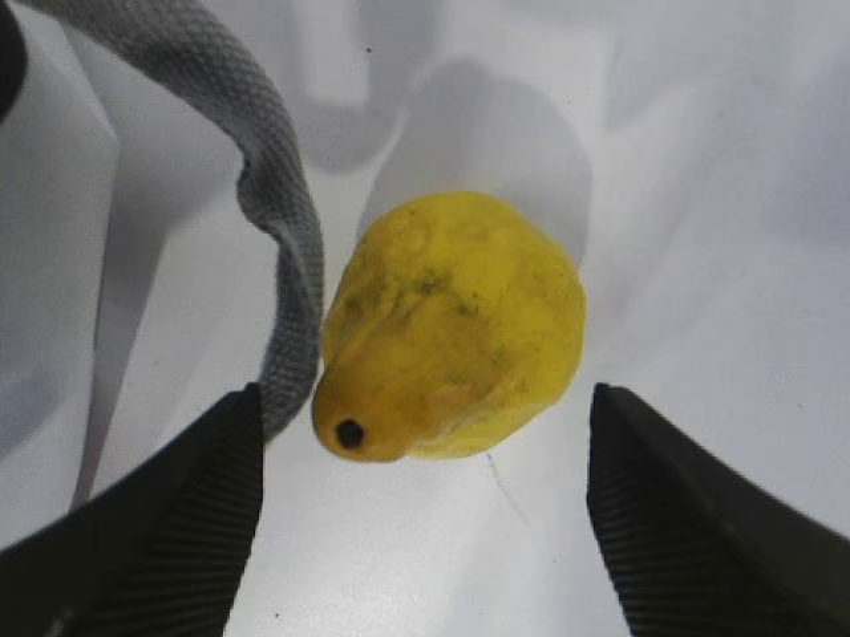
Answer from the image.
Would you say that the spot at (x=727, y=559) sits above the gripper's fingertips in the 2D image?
No.
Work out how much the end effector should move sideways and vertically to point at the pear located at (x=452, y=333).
0.008 m right, 0.001 m up.
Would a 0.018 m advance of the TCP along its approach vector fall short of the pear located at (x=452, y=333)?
Yes.
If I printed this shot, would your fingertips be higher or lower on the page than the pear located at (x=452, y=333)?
Lower.
